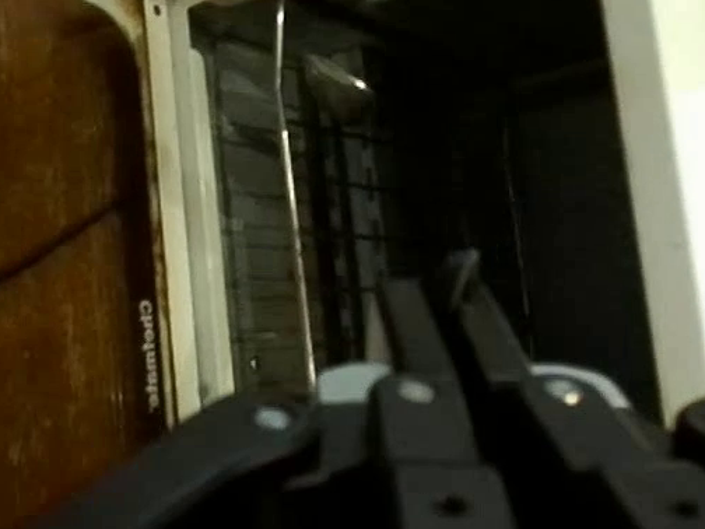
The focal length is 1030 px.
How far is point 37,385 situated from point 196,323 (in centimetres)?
6.0

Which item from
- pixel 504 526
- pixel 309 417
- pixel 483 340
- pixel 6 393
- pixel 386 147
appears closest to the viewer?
pixel 504 526

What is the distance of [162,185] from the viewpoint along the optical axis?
0.36 m

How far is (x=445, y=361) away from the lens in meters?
0.14

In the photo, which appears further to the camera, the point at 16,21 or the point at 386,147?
the point at 386,147

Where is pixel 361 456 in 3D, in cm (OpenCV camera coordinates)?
(0.1, 2.3, 12.5)

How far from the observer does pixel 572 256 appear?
519mm

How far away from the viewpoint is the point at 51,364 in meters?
0.34

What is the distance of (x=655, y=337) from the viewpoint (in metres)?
0.28

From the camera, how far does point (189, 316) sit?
14.17 inches

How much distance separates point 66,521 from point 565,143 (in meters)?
0.45

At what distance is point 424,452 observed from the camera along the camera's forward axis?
0.12m

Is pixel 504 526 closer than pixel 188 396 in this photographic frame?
Yes

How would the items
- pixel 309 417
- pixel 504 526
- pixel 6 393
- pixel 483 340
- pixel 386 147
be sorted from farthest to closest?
pixel 386 147 → pixel 6 393 → pixel 483 340 → pixel 309 417 → pixel 504 526

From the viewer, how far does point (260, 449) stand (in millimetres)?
115

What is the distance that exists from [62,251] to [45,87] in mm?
59

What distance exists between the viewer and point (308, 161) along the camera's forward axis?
424 millimetres

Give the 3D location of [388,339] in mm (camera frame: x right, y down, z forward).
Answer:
(5, 11, 151)

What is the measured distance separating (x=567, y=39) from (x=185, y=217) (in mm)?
201

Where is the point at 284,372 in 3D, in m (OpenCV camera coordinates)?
(-0.027, 0.043, 0.406)

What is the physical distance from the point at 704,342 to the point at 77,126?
0.22m

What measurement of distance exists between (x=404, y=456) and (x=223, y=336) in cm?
25.4

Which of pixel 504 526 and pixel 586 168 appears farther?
pixel 586 168
